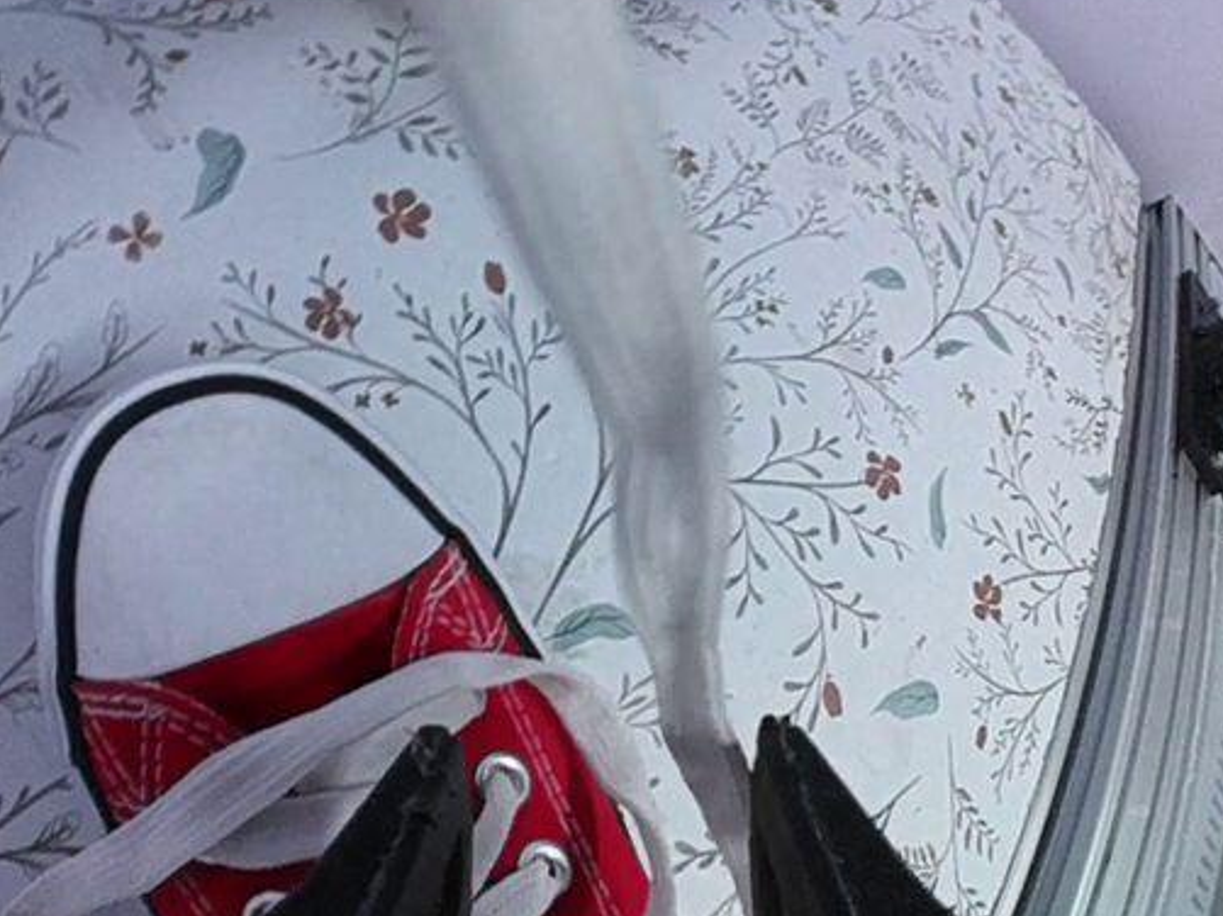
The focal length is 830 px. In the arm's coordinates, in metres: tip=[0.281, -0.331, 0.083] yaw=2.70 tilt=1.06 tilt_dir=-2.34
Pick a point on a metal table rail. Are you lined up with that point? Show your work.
Metal table rail: at (1165, 576)
Where the gripper would land, going straight down: (504, 763)
Error right in the image ≈ 0.360 m
Error up in the image ≈ 0.067 m
Image right, in the arm's axes = (cos(yaw), sin(yaw)) = (cos(2.70), sin(2.70)) = (-0.904, 0.427)
Image up, in the arm's axes = (-sin(yaw), cos(yaw)) = (-0.427, -0.904)
Move = error right × image right + error up × image up = 0.360 × (-0.904, 0.427) + 0.067 × (-0.427, -0.904) = (-0.354, 0.093) m
New position = tip + move = (0.281, -0.331) + (-0.354, 0.093) = (-0.073, -0.238) m
Length of the move = √((-0.354)² + 0.093²) = 0.366 m
Lined up (within 0.02 m)? 0.366 ≥ 0.02, so no
